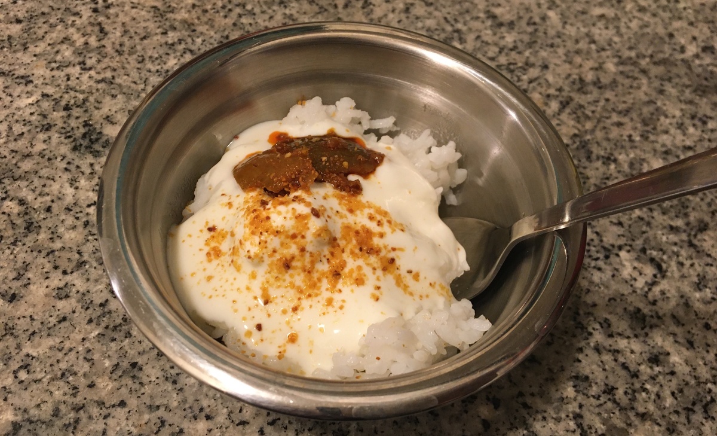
Question: Before the grasp: does the yogurt mound fit within a 20 centimetres grip aperture? Write 1 for yes and 0 for no.
Answer: 1

Question: Check the length of the dark pickle skin. Measure in cm.
Answer: 4.6 centimetres

Question: depth of the yogurt mound
Measure in cm.
Answer: 18.4 centimetres

Question: For this image, determine the depth of the dark pickle skin. Measure in cm.
Answer: 19.3 centimetres

